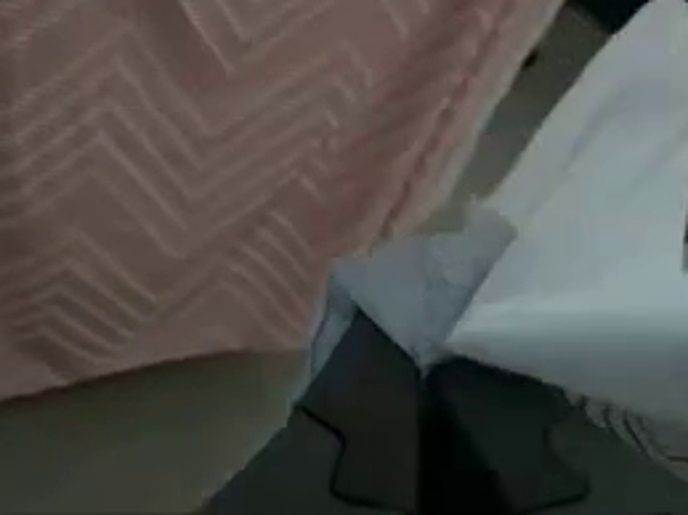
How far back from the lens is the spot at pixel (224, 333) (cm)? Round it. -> 169 cm
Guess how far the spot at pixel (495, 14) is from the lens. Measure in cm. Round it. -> 138 cm
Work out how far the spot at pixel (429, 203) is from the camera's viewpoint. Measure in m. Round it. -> 1.71 m
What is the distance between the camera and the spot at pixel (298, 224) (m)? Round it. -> 1.58 m
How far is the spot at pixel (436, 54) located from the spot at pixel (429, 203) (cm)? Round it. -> 38 cm
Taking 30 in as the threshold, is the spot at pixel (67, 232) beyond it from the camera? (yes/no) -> yes
